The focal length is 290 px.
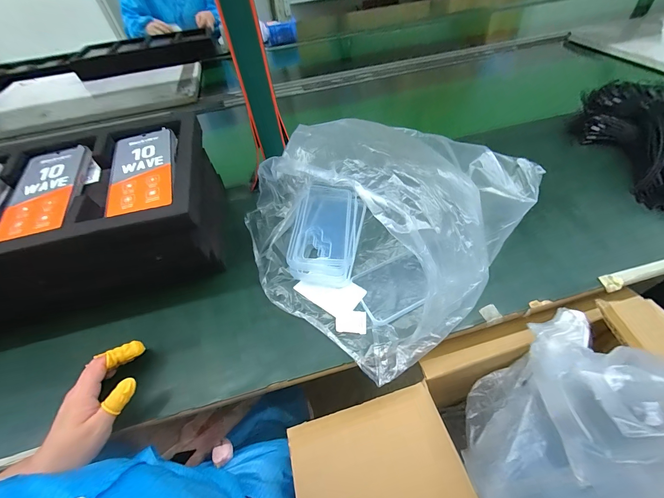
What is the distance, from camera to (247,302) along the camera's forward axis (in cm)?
40.8

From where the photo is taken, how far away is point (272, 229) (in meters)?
0.450

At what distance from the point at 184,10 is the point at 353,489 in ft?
5.765

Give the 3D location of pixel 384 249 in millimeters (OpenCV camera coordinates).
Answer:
(82, 1, 446)

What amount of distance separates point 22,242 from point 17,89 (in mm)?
1232

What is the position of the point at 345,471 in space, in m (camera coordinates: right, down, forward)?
(0.015, 0.257, 0.332)

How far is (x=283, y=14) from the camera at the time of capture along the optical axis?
70.58 inches

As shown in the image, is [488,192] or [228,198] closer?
[488,192]

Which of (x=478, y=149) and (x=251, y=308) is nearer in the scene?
(x=251, y=308)

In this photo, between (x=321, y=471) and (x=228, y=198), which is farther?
(x=228, y=198)

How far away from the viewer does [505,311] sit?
37.7 cm

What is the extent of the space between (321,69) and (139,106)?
1.905ft

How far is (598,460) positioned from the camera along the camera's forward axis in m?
0.218

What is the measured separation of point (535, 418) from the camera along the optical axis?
0.279 meters

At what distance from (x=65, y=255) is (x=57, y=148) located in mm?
200

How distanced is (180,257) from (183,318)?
9.4 centimetres

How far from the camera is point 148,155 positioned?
386mm

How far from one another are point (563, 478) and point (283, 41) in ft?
4.756

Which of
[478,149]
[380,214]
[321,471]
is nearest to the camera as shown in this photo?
[380,214]

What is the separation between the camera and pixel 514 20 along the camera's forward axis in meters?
1.377

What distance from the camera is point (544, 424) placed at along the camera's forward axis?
27.2 cm

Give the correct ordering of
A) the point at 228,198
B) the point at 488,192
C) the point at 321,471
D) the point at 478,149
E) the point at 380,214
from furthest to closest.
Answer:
the point at 228,198 > the point at 478,149 > the point at 488,192 > the point at 321,471 > the point at 380,214

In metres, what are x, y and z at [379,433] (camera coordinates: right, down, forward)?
(0.058, 0.224, 0.348)
